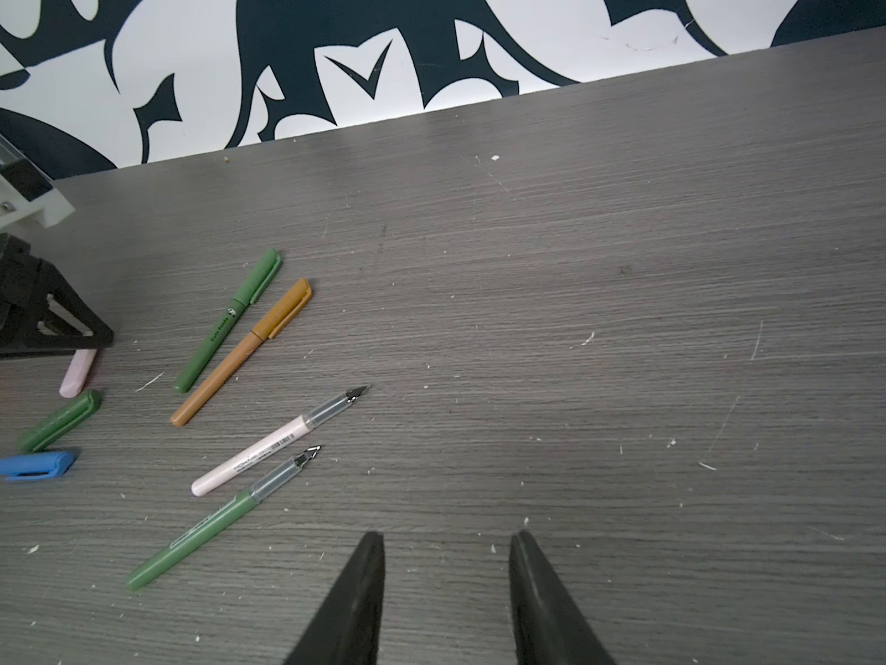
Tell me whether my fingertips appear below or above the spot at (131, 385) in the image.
below

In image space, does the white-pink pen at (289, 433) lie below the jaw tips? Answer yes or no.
no

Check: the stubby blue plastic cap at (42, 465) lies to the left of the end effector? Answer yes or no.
yes

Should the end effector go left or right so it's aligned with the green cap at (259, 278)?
left

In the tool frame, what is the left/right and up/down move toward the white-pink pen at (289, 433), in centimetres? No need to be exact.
left by 10 centimetres, down by 7 centimetres

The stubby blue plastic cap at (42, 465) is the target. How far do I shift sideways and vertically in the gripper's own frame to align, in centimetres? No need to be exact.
left by 30 centimetres, down by 11 centimetres

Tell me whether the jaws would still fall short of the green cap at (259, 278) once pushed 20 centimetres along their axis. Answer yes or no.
yes

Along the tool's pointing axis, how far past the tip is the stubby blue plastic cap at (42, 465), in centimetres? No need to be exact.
14 centimetres

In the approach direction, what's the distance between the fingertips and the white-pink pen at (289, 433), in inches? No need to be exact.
5 inches

